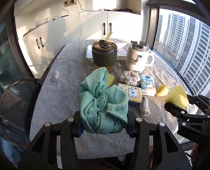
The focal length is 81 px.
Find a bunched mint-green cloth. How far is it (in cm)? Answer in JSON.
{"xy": [102, 103], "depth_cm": 9.1}
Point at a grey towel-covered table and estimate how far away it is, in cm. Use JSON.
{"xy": [55, 91], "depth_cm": 25.7}
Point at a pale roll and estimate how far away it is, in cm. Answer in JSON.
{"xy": [55, 75], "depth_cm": 28.4}
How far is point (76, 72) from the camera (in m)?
0.326
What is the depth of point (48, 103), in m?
0.221
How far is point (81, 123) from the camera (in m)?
0.078
